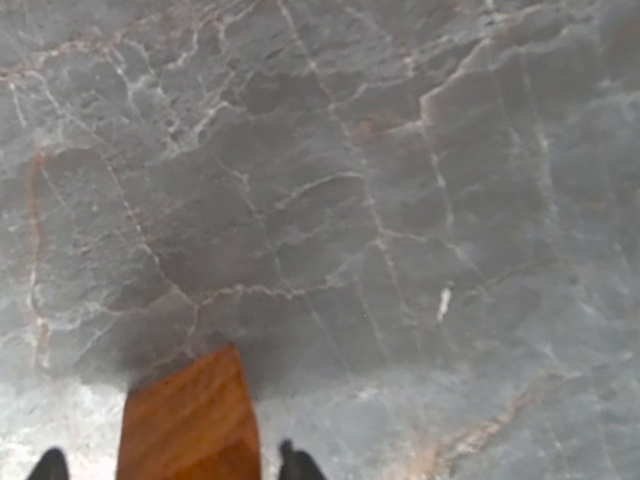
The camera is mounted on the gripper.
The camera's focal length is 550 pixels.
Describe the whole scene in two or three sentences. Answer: A reddish-brown piece with visible grain sits at the bottom of the view, left of center, between two dark, blurry tips at the lower edge. Behind it is a grey, stone-like surface crossed by pale and rusty veins. The surface looks brighter toward the lower left.
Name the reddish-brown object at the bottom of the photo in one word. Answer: Block
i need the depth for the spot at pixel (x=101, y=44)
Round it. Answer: About 9 cm.
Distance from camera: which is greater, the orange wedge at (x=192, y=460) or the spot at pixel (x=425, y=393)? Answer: The spot at pixel (x=425, y=393).
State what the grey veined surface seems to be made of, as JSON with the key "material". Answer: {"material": "stone"}
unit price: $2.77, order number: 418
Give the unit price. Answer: It is $2.77
